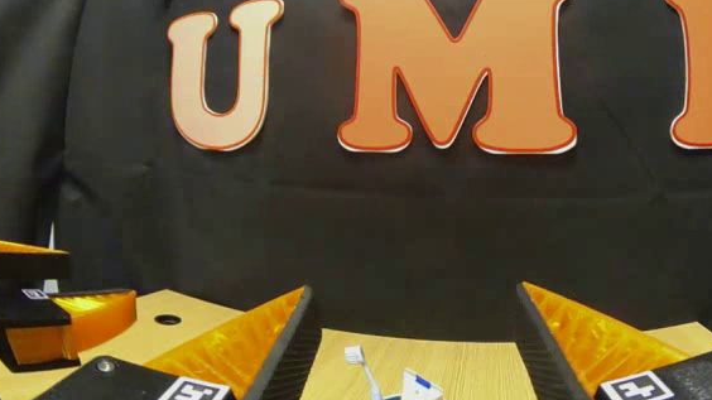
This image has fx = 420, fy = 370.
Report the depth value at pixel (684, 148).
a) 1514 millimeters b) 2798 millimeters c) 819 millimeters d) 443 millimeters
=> d
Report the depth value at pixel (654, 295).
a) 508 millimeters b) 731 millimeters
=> a
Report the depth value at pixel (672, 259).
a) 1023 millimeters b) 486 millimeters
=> b
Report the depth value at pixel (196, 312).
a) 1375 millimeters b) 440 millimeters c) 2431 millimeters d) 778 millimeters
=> d
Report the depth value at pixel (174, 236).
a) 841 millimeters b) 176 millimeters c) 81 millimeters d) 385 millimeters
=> a
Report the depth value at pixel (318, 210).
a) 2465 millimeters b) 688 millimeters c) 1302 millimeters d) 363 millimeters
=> b
